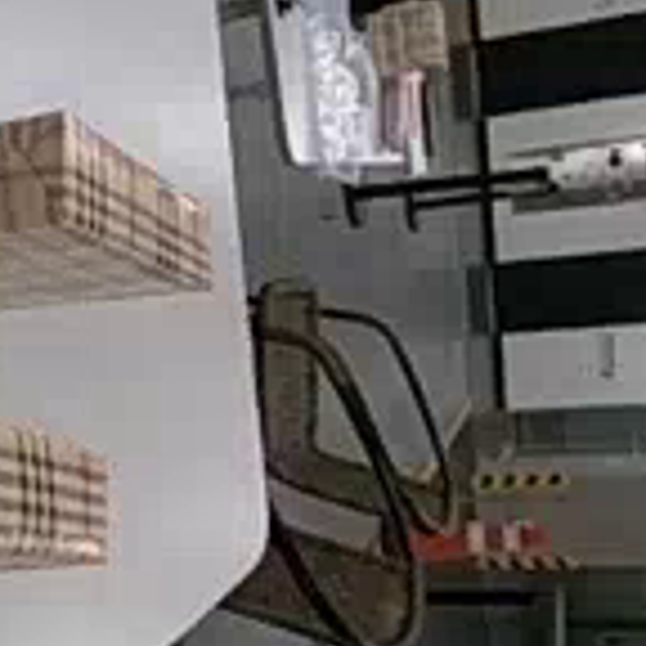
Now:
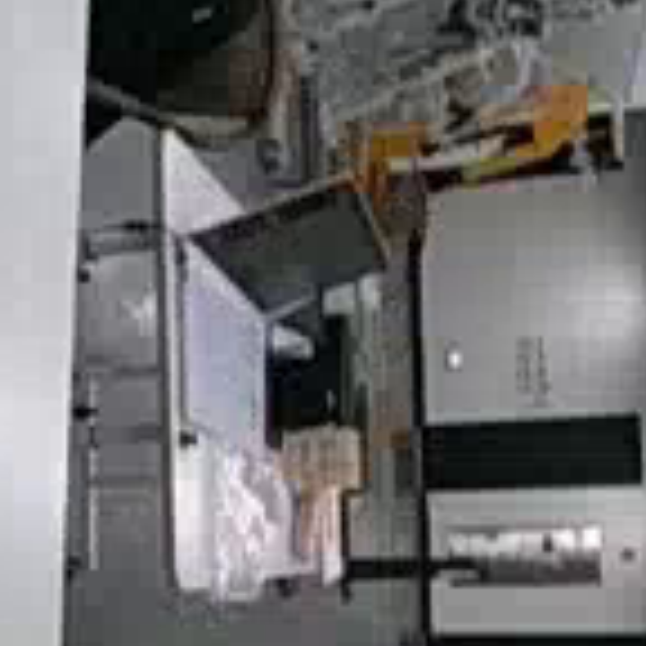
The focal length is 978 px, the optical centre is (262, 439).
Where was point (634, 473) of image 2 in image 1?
out of view
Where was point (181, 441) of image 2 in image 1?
[278, 7]
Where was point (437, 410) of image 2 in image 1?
[492, 22]
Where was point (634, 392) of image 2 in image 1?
out of view
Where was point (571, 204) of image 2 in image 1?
out of view
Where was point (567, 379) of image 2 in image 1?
out of view
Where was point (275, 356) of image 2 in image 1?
out of view
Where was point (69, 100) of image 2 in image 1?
out of view
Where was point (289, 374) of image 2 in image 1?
out of view
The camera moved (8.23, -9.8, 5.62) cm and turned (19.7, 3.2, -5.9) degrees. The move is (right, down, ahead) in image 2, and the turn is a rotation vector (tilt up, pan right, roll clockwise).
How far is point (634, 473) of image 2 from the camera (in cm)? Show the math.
In image 1: out of view, so can't triangulate
Depth by eye ≈ 964.6 cm
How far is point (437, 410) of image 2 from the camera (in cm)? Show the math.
In image 1: (492, 22)
Lens distortion: small
With the camera's turn undone = (492, 22) rotated by (-19.7, -3.2, 5.9) degrees = (441, 403)
Parallax in y = 403 − 410 = -7 px, too small to triangulate
Depth by eye ≈ 1002.7 cm
